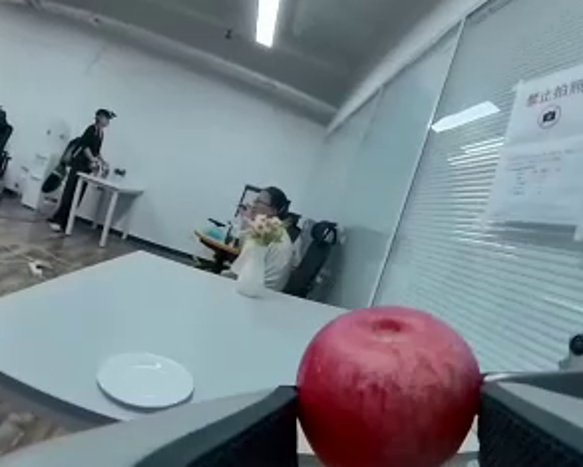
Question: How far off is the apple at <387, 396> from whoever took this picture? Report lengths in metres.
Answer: 0.07 m.

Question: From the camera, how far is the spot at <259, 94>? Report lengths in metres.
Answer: 4.67 m.

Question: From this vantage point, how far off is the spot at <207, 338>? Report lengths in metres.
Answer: 0.74 m.

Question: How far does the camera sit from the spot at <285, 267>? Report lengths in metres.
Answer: 1.90 m.

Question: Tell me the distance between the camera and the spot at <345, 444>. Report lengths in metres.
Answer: 0.08 m.

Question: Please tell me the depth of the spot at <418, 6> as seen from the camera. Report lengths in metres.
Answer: 2.25 m.

